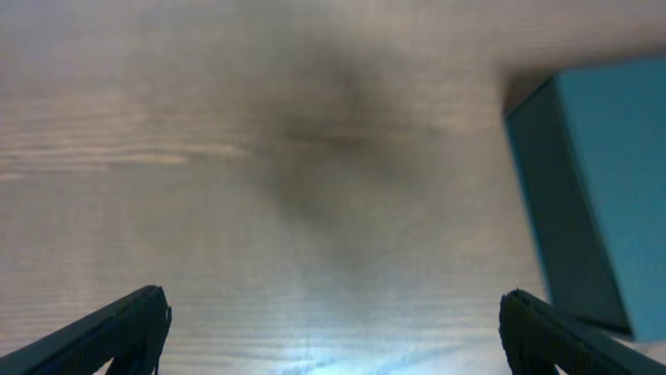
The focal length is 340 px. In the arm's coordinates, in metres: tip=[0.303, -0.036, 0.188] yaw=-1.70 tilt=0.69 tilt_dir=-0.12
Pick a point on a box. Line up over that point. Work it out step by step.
Box: pixel (586, 128)
Where the gripper would land: (337, 281)
Gap right in the image ≈ 0.171 m
Gap up in the image ≈ 0.104 m
Image right, in the arm's axes = (cos(yaw), sin(yaw)) = (cos(-1.70), sin(-1.70)) = (-0.129, -0.992)
Image up, in the arm's axes = (-sin(yaw), cos(yaw)) = (0.992, -0.129)
Move = gap right × image right + gap up × image up = 0.171 × (-0.129, -0.992) + 0.104 × (0.992, -0.129) = (0.081, -0.183) m
Target = tip + move = (0.303, -0.036) + (0.081, -0.183) = (0.384, -0.219) m
Distance to move = √(0.081² + (-0.183)²) = 0.200 m
Lined up before the move (within 0.02 m)? 0.200 ≥ 0.02, so no
